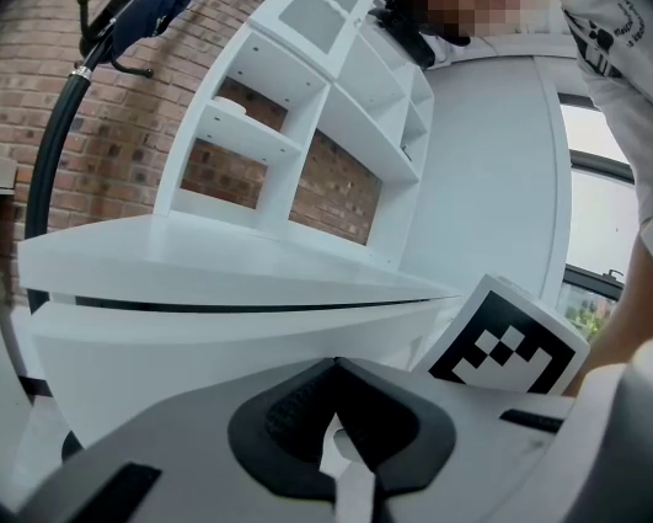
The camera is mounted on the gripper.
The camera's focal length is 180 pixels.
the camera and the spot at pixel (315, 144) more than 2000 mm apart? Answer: Nope.
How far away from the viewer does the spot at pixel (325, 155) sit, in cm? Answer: Around 87.8 cm.
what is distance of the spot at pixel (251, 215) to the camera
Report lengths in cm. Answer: Around 64.0 cm.
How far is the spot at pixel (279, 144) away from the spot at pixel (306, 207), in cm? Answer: Around 44.2 cm.
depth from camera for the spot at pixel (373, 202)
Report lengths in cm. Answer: Around 120.6 cm.
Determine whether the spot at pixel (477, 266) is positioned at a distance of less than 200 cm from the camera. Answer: Yep.
